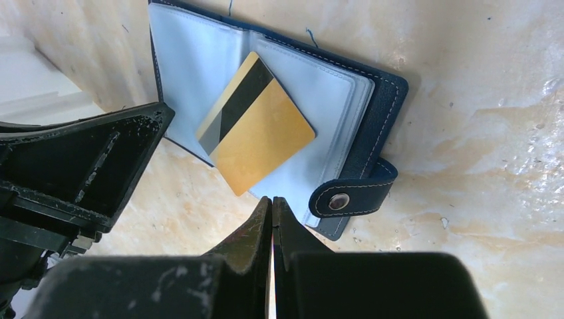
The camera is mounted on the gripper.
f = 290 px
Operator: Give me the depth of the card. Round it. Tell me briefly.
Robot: The camera is 17 cm from the card.
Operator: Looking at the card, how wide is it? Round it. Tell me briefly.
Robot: Just about 5 cm.
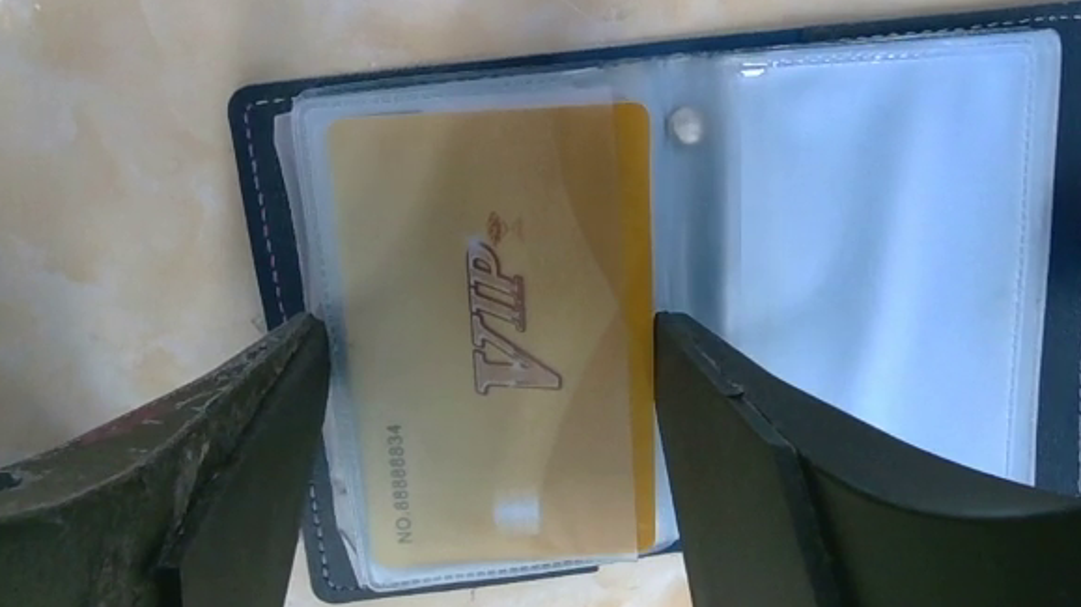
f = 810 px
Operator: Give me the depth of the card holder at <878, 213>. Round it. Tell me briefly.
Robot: The camera is 15 cm from the card holder at <878, 213>.
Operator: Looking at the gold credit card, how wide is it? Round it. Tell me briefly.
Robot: Just about 6 cm.
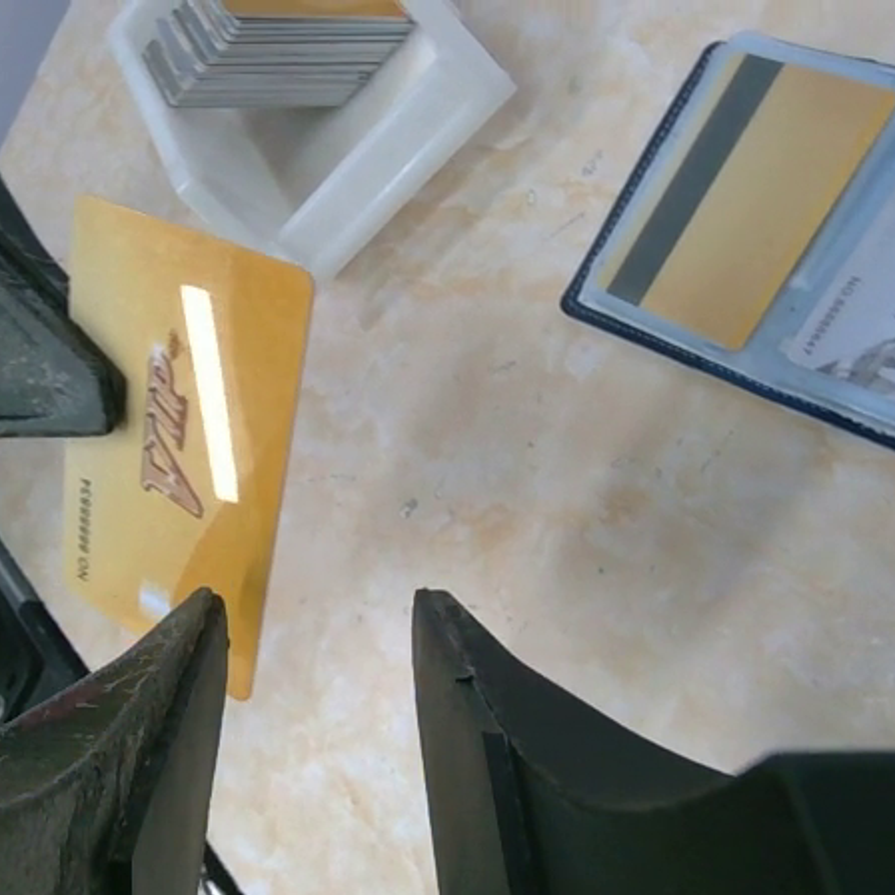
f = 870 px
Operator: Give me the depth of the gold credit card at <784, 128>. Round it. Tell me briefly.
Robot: The camera is 26 cm from the gold credit card at <784, 128>.
